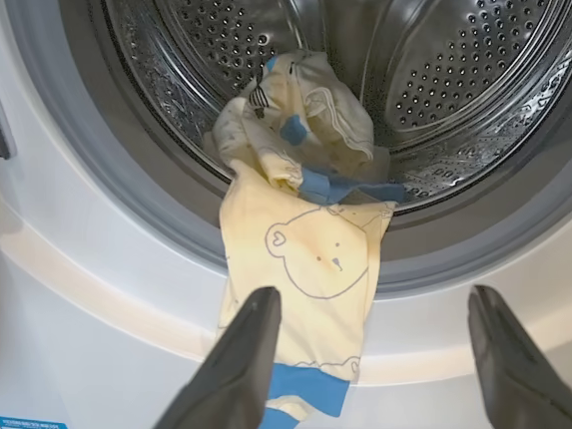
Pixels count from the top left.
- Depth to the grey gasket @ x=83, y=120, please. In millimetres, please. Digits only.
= 290
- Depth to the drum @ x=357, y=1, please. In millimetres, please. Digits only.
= 555
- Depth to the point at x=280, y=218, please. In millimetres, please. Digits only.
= 332
